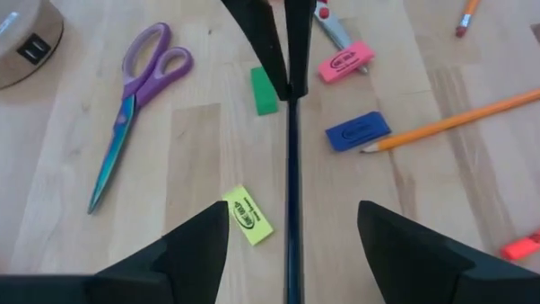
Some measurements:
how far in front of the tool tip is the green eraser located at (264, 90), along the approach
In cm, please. approx. 17.7 centimeters
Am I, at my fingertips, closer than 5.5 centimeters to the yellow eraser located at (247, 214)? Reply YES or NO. NO
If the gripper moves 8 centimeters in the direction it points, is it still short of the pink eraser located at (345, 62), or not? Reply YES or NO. YES
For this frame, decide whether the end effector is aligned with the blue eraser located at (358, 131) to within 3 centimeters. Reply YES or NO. NO
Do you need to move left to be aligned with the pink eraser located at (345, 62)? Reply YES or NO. NO
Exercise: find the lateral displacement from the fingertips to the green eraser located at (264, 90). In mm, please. left by 15 millimeters
